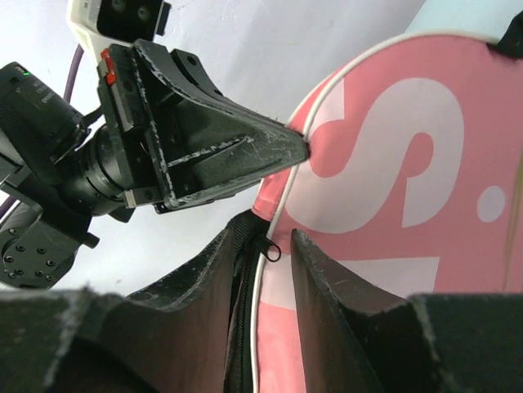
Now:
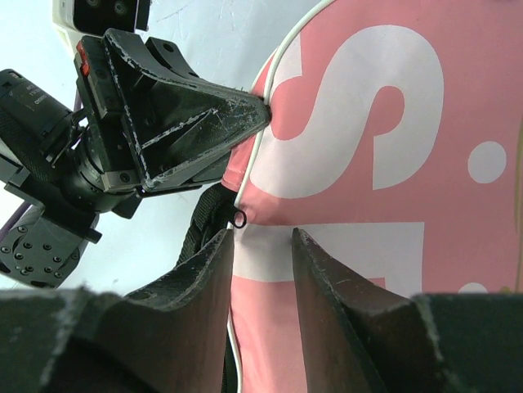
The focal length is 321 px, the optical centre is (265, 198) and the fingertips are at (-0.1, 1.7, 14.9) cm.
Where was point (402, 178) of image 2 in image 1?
[426, 216]
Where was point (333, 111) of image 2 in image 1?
[371, 154]
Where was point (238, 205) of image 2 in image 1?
[271, 236]
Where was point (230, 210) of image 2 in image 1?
[264, 242]
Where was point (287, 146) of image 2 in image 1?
[324, 183]
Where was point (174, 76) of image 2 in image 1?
[206, 97]
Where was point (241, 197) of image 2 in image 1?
[275, 228]
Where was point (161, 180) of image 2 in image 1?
[187, 201]
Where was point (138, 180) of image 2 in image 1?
[161, 197]
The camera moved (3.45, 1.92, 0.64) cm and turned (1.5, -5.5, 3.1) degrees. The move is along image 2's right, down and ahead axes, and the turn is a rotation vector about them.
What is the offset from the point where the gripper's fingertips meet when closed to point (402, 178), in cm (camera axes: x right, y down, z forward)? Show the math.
In image 1: (426, 216)
Lens distortion: small
Without the rotation = (426, 216) rotated by (-1.5, 5.5, -3.1) degrees = (468, 216)
Parallax in x = 468 − 402 = 66 px
Pixels from centre = 468 − 265 = 203 px
Depth = (focal length × move right − pixels from centre × move ahead) / parallax = (321 × 3.45 − 203 × 0.64) / 66 = (1107.45 − 129.92) / 66 = 977.53 / 66 = 14.8 cm
Right of the camera = (x − centre x) × depth / focal length = (402 − 265) × 14.8 / 321 = 6.3 cm
Down from the camera = (y − centre y) × depth / focal length = (178 − 198) × 14.8 / 321 = -0.9 cm
From the fingertips = (right, down, depth) − fingertips = (6.3, -0.9, 14.8) − (-0.1, 1.7, 14.9) = (6.4, -2.6, -0.1) cm
Would closing now pinch that exact spot? no
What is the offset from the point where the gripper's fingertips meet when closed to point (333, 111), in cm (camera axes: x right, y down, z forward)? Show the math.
In image 1: (371, 154)
Lens distortion: small
Without the rotation = (371, 154) rotated by (-1.5, 5.5, -3.1) degrees = (404, 154)
Parallax in x = 404 − 333 = 71 px
Pixels from centre = 404 − 265 = 139 px
Depth = (focal length × move right − pixels from centre × move ahead) / parallax = (321 × 3.45 − 139 × 0.64) / 71 = (1107.45 − 88.96) / 71 = 1018.49 / 71 = 14.3 cm
Right of the camera = (x − centre x) × depth / focal length = (333 − 265) × 14.3 / 321 = 3.0 cm
Down from the camera = (y − centre y) × depth / focal length = (111 − 198) × 14.3 / 321 = -3.9 cm
From the fingertips = (right, down, depth) − fingertips = (3.0, -3.9, 14.3) − (-0.1, 1.7, 14.9) = (3.1, -5.6, -0.6) cm
Would closing now pinch that exact spot? no
